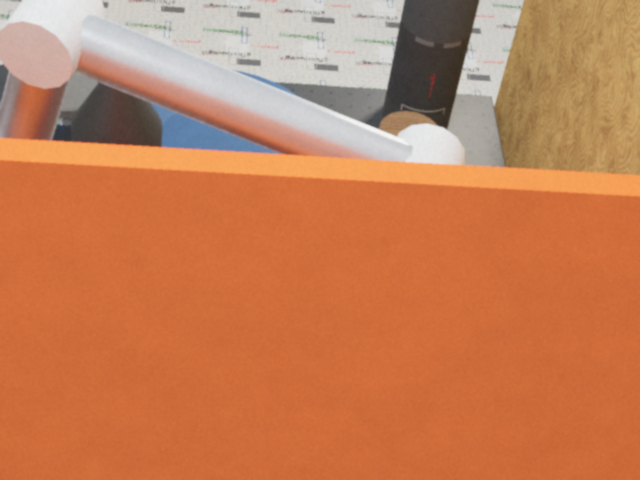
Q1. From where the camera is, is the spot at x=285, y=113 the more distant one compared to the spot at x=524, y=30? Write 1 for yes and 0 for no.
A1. 0

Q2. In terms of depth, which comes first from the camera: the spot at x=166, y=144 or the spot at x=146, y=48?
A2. the spot at x=146, y=48

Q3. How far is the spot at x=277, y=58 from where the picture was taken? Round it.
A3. 2.7 m

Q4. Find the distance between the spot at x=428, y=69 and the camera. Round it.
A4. 1.6 m

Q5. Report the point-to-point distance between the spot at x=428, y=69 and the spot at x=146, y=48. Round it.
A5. 0.6 m

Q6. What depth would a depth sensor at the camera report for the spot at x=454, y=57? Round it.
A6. 1.6 m

